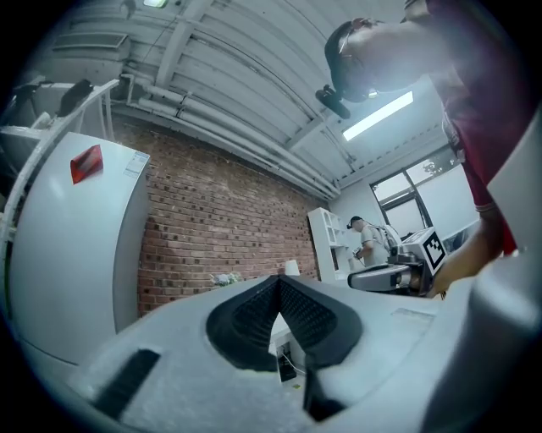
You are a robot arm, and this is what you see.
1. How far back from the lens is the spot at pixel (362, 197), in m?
Approx. 2.644 metres.
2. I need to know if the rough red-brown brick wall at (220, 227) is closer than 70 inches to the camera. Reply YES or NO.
YES.
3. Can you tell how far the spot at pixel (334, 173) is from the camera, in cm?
Approx. 276.9 centimetres.
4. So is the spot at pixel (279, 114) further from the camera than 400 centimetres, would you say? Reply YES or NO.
NO.
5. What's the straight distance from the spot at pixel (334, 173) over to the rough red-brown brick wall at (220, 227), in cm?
Approx. 276.0 centimetres.
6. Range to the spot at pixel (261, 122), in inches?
Approx. 61.1 inches.
